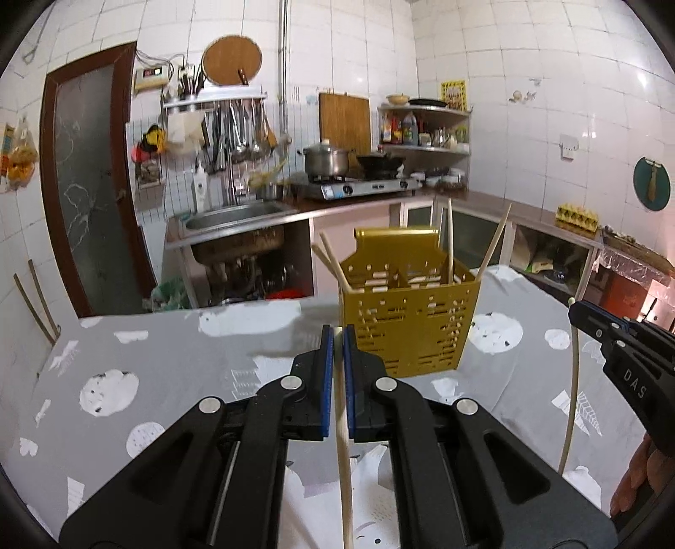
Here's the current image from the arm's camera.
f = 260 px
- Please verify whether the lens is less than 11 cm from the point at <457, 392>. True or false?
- false
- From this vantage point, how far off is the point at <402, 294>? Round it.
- 25 cm
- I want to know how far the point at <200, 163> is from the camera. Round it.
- 120 cm
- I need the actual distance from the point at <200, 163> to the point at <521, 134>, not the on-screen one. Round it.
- 212 cm
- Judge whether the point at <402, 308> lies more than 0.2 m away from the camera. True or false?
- true
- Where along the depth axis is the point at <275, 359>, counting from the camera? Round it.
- 33 cm
